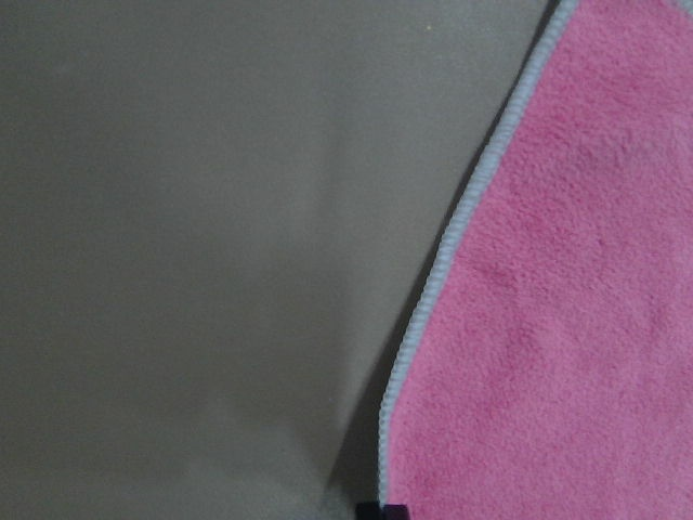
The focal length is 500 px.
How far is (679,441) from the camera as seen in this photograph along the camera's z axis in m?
0.21

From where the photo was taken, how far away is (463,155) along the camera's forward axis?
17.2 cm

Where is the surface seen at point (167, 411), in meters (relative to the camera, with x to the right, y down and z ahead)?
(-0.054, 0.045, 0.152)

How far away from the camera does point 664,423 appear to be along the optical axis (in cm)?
20.5

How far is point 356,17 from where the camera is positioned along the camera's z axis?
0.16 m

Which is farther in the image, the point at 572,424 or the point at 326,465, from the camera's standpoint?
the point at 572,424

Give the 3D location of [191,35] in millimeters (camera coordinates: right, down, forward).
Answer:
(-45, -65, 144)

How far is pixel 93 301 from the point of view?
144mm

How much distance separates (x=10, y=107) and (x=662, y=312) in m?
0.23

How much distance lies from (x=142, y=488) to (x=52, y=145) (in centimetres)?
10.3

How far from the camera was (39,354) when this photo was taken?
141 millimetres

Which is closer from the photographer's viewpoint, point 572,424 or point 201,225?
point 201,225

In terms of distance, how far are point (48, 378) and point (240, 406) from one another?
55 millimetres

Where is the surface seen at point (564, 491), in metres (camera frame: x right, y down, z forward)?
(0.084, 0.089, 0.194)

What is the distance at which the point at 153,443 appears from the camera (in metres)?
0.15

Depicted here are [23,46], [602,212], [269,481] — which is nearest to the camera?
[23,46]

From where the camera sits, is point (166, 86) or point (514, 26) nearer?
point (166, 86)

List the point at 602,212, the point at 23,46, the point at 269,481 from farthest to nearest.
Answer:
the point at 602,212 → the point at 269,481 → the point at 23,46

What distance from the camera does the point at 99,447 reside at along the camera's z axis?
147 mm

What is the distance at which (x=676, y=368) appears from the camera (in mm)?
204

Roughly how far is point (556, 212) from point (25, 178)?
16.9cm

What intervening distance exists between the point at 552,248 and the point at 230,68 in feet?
0.41
